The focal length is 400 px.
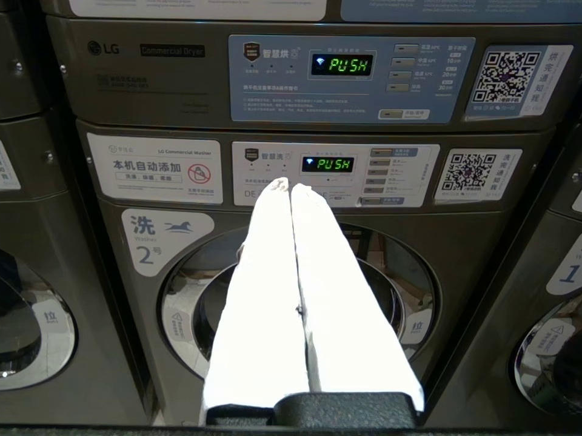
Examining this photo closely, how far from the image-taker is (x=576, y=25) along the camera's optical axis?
49.0cm

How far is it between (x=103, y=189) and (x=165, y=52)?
0.799 ft

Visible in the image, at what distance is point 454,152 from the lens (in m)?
0.584

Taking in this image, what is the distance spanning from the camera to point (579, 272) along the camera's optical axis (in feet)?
2.333

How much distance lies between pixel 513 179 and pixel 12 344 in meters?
1.045

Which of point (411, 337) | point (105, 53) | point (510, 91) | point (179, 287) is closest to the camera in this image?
point (105, 53)

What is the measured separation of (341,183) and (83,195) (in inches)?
17.09

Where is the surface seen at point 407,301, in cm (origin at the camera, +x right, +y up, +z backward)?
(22.0, -15.8, -78.5)

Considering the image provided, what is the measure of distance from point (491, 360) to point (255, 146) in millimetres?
710

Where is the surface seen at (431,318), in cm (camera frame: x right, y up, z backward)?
(27.8, -19.9, -82.3)

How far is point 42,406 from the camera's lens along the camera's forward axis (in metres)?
1.007

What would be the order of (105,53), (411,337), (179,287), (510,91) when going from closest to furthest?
(105,53), (510,91), (179,287), (411,337)

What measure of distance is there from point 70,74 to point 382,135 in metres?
0.418

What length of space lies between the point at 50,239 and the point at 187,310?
0.281 meters

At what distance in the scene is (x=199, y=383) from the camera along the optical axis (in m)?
0.928

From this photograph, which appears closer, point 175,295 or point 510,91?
point 510,91

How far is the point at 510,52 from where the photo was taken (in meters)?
0.504

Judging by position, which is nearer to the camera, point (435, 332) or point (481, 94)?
point (481, 94)

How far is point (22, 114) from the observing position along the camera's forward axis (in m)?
0.535

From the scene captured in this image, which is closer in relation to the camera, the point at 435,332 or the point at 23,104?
the point at 23,104

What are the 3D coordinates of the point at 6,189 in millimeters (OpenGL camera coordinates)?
(-447, 45, -592)

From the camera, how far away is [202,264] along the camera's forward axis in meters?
0.704

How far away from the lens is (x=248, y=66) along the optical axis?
0.482 m
